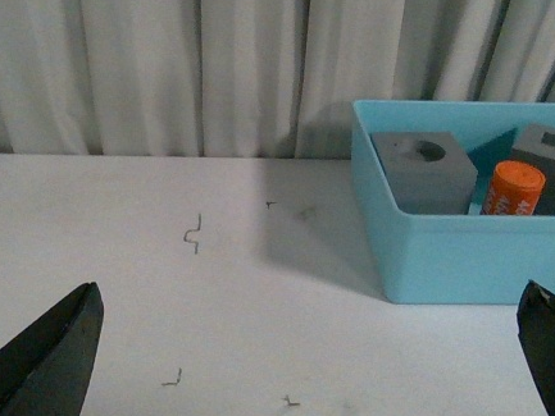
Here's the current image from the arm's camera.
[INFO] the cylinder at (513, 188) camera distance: 47.0 cm
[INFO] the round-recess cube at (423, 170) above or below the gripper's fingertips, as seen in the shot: above
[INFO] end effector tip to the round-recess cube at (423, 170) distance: 42.4 cm
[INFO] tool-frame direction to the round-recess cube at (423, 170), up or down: down
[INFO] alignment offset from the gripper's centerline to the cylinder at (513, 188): 23.2 cm right, then 17.3 cm down
